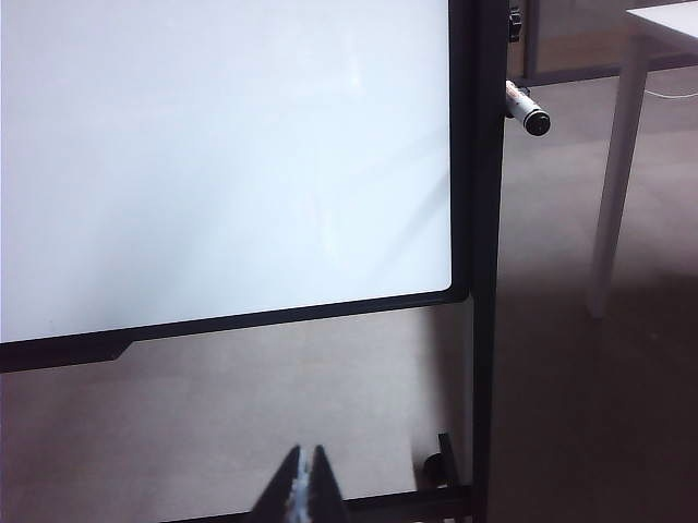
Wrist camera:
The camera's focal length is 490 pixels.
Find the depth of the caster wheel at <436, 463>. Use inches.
about 42.4 in

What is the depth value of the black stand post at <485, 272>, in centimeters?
about 44.3 cm

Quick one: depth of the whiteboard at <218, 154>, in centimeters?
about 38.2 cm

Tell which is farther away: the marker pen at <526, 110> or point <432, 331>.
point <432, 331>

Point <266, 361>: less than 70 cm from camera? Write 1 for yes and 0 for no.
0

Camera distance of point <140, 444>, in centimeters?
about 124.2 cm

